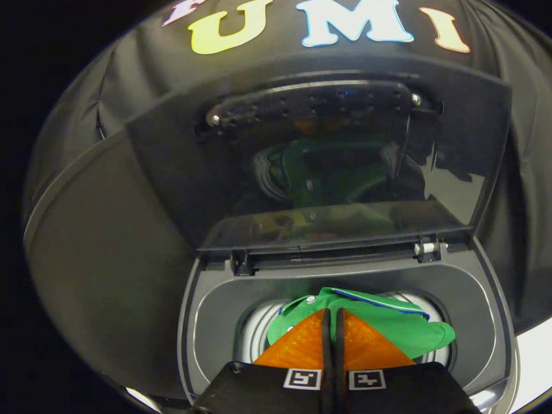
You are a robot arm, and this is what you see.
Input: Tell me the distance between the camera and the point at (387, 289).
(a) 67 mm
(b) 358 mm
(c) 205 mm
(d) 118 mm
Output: (c)
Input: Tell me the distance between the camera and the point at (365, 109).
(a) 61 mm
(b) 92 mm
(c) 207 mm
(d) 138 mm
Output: (d)
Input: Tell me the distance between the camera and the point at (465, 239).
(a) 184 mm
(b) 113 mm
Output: (a)
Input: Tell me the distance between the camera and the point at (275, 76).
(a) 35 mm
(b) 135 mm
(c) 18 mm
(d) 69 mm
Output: (b)
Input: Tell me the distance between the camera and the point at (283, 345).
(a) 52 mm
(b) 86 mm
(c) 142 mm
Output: (b)
